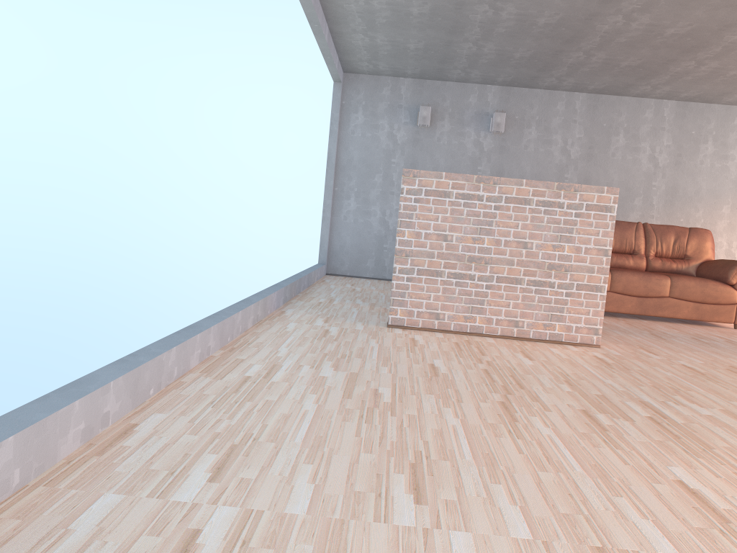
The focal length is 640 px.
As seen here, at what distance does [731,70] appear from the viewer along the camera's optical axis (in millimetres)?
6162

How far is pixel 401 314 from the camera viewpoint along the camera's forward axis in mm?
4264

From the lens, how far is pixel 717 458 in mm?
2145

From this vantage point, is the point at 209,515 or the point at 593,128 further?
the point at 593,128

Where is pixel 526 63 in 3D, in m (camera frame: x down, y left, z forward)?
(-2.20, -1.63, 6.60)

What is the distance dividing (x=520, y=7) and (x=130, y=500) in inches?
187

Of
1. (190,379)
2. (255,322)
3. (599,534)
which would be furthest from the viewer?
(255,322)

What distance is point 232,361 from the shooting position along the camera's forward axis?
288 centimetres

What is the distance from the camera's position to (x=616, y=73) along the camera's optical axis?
6643mm

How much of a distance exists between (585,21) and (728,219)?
3.84 metres

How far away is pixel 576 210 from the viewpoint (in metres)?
4.16

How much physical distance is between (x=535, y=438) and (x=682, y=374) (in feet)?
5.96

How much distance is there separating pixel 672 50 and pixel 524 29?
1.40 meters

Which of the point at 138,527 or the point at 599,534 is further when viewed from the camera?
the point at 599,534

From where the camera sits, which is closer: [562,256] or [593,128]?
[562,256]

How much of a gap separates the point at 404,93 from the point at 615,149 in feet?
8.65

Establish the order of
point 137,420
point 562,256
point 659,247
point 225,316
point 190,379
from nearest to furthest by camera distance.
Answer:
point 137,420
point 190,379
point 225,316
point 562,256
point 659,247

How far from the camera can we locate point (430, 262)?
4229 millimetres

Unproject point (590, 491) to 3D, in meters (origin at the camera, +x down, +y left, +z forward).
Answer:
(0.59, -0.61, 1.76)

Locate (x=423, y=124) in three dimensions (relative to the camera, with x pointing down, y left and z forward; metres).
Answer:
(-1.83, -0.66, 7.70)

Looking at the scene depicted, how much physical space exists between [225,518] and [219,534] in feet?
0.24

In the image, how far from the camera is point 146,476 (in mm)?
1590

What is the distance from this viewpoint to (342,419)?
7.19 ft
